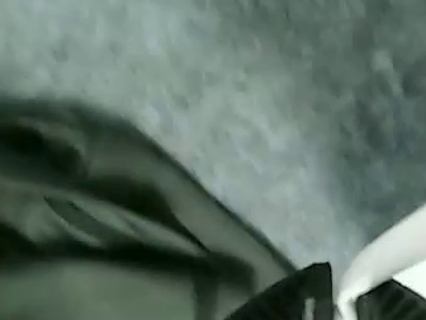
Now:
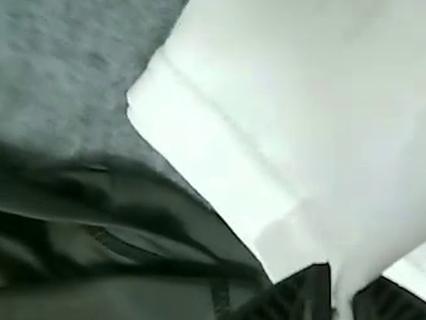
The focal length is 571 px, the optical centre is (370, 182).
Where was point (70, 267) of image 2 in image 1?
[14, 242]
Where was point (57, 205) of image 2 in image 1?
[12, 162]
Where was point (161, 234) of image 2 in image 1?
[145, 215]
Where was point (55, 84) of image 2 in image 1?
out of view
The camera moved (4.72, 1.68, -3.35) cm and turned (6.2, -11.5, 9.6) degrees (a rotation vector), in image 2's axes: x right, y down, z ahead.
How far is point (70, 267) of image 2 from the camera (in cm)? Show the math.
Match in image 1: (14, 242)
Lens distortion: small
Corrected for the turn = (14, 242) rotated by (-6.2, 11.5, -9.6) degrees = (169, 342)
Parallax in x = 169 - 70 = 99 px
Pixels from centre = 169 - 370 = -201 px
Depth = (focal length * move right - pixels from centre * move ahead) / parallax = (571 * 4.72 - (-201) * (-3.35)) / 99 = (2695.12 - 673.35) / 99 = 2021.77 / 99 = 20.4 cm
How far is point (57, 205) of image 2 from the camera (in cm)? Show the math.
Match in image 1: (12, 162)
Lens distortion: small
Corrected for the turn = (12, 162) rotated by (-6.2, 11.5, -9.6) degrees = (160, 268)
Parallax in x = 160 - 57 = 103 px
Pixels from centre = 160 - 370 = -210 px
Depth = (focal length * move right - pixels from centre * move ahead) / parallax = (571 * 4.72 - (-210) * (-3.35)) / 103 = (2695.12 - 703.5) / 103 = 1991.62 / 103 = 19.3 cm
